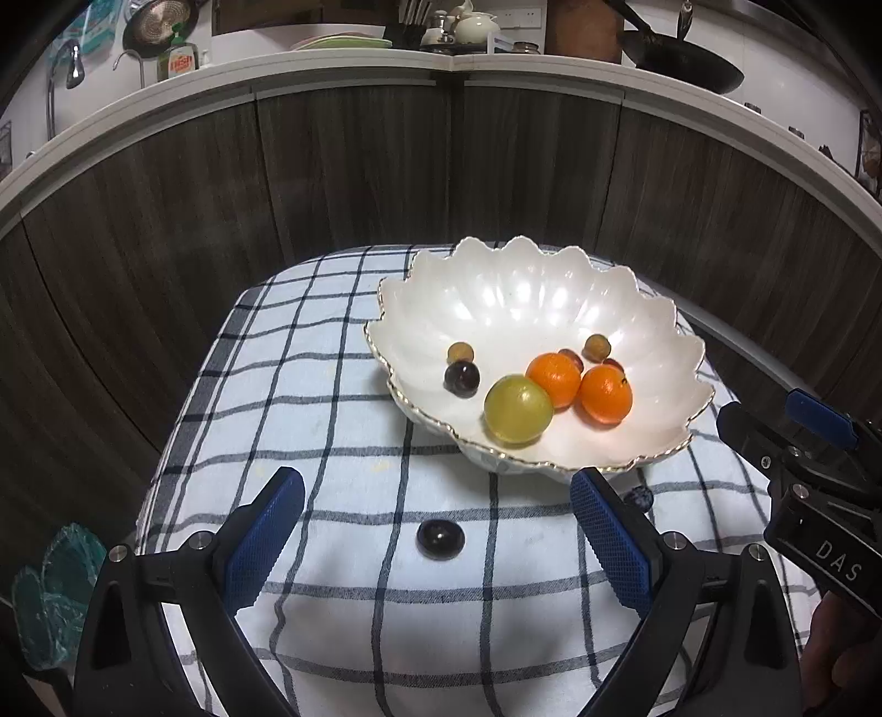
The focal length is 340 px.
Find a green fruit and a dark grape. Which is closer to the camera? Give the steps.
Green fruit: pixel (519, 408), depth ≈ 21.2 cm
Dark grape: pixel (440, 539), depth ≈ 17.7 cm
Compare the depths: 17.7 < 21.2
Closer: dark grape
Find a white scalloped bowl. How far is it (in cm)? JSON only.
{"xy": [552, 309], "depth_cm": 34.7}
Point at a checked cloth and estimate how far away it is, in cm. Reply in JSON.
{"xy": [309, 397], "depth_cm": 27.4}
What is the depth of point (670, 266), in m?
0.485
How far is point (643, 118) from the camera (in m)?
0.358
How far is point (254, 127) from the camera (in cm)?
35.3
